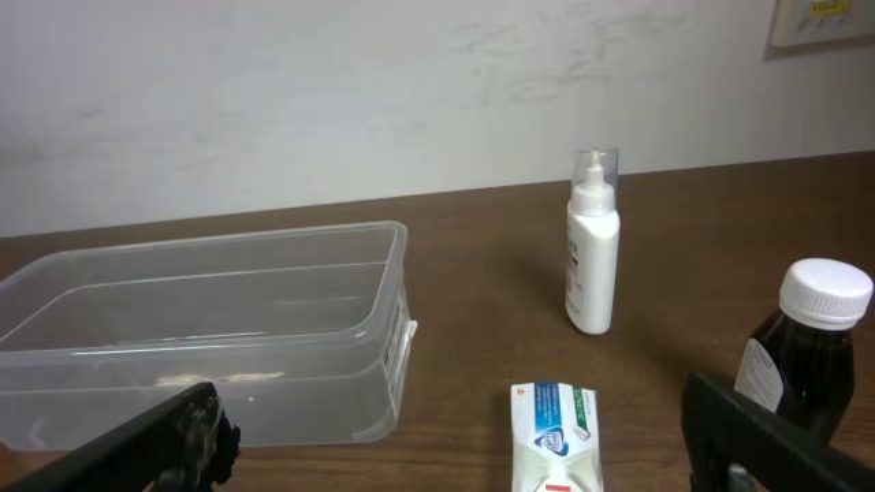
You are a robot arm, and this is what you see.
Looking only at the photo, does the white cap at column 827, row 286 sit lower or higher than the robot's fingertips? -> The white cap at column 827, row 286 is higher in the photo.
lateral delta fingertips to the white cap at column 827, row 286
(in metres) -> The lateral move that lines the hand up with the white cap at column 827, row 286 is 0.172 m right.
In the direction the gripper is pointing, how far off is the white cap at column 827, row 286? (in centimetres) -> For the fingertips to be even with the white cap at column 827, row 286, the arm must advance 9.6 cm.
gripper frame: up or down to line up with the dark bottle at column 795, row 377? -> In gripper coordinates, the vertical direction toward the dark bottle at column 795, row 377 is down.
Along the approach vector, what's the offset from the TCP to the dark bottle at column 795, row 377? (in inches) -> For the fingertips to be even with the dark bottle at column 795, row 377, the arm must advance 3.8 in.
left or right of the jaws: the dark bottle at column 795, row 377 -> The dark bottle at column 795, row 377 lies to the gripper's right.
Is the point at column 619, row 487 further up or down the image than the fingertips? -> In the image, the point at column 619, row 487 appears further down.
